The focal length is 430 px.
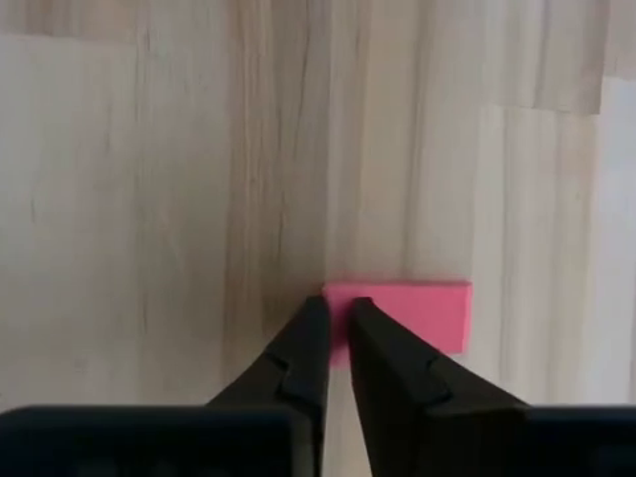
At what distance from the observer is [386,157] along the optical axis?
0.353 ft

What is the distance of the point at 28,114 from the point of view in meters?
0.081

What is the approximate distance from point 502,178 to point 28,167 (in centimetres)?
11.4

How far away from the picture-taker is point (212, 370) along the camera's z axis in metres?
0.099

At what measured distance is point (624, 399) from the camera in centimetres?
14.8

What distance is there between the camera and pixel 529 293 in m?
0.128

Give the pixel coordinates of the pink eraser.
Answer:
[402,316]

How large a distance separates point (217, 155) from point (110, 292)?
37 millimetres

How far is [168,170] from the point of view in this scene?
9.1cm

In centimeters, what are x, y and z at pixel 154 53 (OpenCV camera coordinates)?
(-3.4, -3.8, 8.7)

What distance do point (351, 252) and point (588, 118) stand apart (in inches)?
3.28

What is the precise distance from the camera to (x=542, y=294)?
13.0 centimetres

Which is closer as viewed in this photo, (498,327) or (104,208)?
(104,208)

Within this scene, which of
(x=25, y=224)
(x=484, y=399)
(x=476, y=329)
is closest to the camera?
(x=484, y=399)

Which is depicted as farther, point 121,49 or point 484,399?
point 121,49

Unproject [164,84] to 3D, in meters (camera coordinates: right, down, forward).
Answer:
(-0.032, -0.032, 0.088)

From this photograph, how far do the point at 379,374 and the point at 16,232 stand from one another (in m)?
0.076

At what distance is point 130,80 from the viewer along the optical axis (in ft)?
0.283
